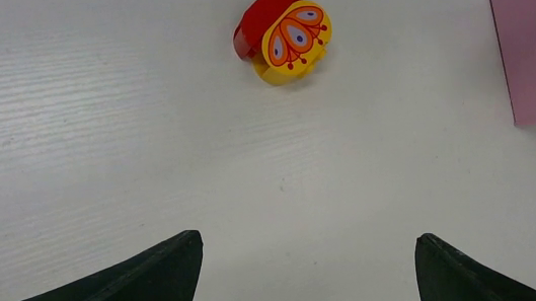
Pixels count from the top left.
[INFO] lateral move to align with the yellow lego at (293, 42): 0.6 inches left
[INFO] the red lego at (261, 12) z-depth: 10.9 inches
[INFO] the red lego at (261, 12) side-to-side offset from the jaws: 1.4 inches left
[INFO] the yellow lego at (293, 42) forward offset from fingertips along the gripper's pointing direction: 7.3 inches
